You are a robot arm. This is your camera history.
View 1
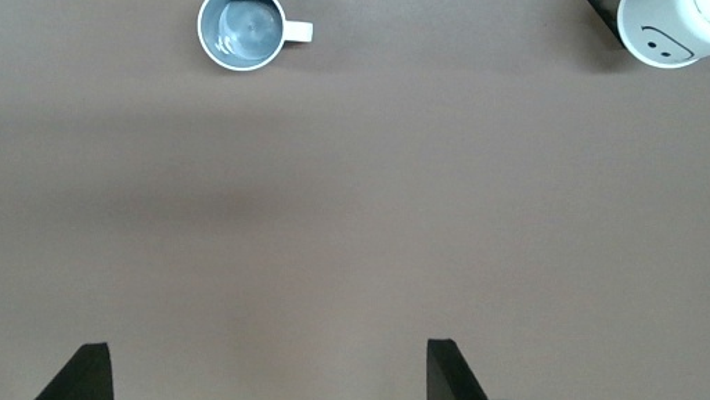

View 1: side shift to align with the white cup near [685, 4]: Right 319 mm.
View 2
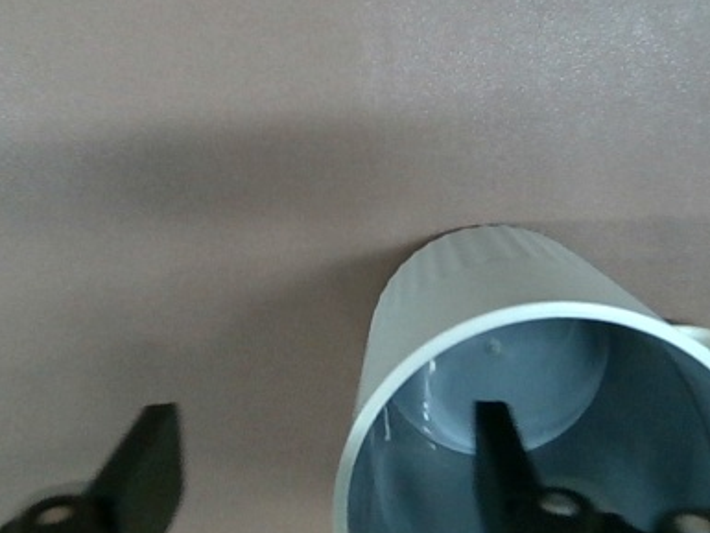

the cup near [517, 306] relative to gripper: Right 37 mm; up 39 mm; back 30 mm.
